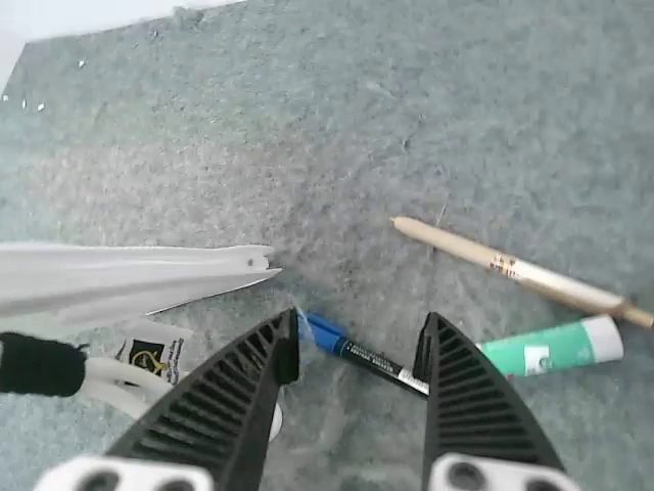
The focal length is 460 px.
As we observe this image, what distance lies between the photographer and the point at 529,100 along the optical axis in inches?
11.47

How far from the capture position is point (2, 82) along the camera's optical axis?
0.602m

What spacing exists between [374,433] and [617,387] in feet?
0.393

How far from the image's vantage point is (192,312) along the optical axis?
0.327 meters

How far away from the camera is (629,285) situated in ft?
0.745

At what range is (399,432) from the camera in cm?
24.2

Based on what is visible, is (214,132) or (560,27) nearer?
(560,27)

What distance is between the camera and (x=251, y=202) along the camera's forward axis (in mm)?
352

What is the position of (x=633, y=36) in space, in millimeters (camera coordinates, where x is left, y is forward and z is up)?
(-182, 282, 129)

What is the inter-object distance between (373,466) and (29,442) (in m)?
0.264

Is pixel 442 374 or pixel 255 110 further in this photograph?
pixel 255 110

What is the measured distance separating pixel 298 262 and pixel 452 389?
0.723 feet

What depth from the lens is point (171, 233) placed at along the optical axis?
1.221 ft

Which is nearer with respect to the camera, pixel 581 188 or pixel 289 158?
pixel 581 188

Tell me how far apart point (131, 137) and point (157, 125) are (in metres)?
0.031

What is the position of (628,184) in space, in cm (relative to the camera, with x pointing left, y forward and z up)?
(-15.6, 24.7, 3.3)

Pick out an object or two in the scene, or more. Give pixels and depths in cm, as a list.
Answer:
- green glue stick (553, 347): 21.3 cm
- blue-capped pen (366, 359): 25.6 cm
- wooden pencil (511, 270): 24.4 cm

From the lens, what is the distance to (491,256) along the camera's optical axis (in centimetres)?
25.0
